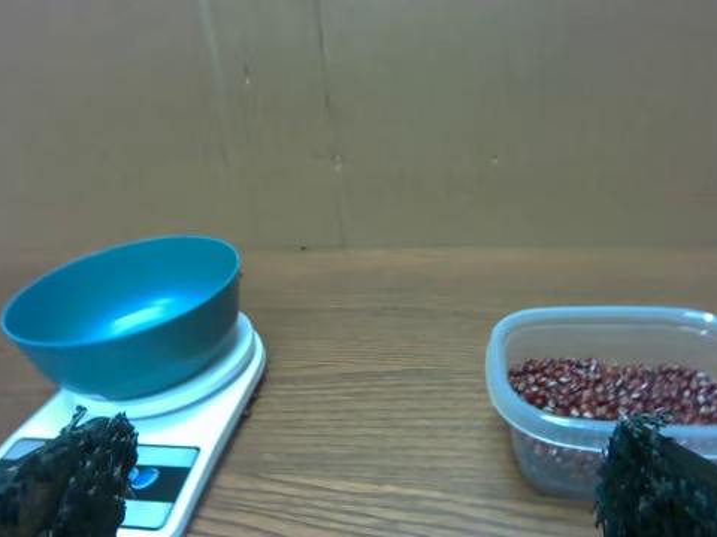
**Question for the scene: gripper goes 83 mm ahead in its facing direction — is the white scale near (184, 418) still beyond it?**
yep

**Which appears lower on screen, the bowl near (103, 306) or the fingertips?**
In the picture, the fingertips appear lower than the bowl near (103, 306).

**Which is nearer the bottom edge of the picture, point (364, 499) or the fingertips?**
Point (364, 499) is closer to the bottom edge than the fingertips.

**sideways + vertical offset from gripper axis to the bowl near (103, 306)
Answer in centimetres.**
It's 23.8 cm to the left and 13.6 cm down in the gripper's frame.

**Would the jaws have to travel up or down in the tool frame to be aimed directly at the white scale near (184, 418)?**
Move down.

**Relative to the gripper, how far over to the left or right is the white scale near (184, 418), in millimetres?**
Best guess: 136 mm to the left.

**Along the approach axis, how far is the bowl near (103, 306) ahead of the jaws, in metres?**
0.295 m forward.

